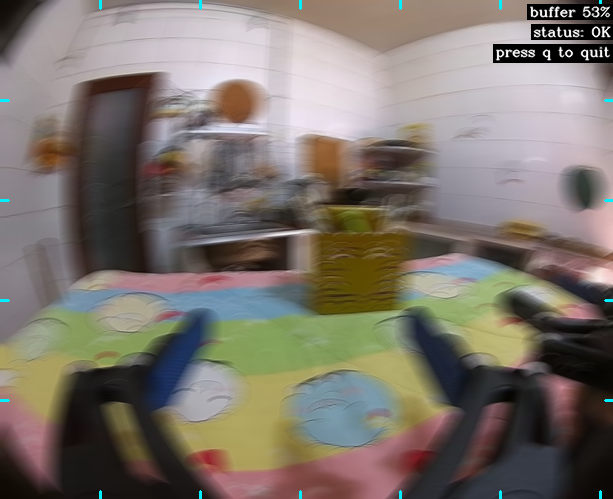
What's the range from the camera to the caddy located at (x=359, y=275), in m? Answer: 0.36 m
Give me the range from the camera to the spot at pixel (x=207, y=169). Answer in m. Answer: 1.42 m
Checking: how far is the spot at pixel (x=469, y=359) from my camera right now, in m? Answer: 0.06 m
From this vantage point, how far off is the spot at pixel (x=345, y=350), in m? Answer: 0.27 m
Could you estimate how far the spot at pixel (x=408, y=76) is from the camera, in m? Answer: 1.92 m
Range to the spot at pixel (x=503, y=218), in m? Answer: 1.44 m
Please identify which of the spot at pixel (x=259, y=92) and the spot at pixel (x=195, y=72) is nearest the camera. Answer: the spot at pixel (x=195, y=72)
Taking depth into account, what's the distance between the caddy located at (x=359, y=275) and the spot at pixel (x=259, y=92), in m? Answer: 1.77 m
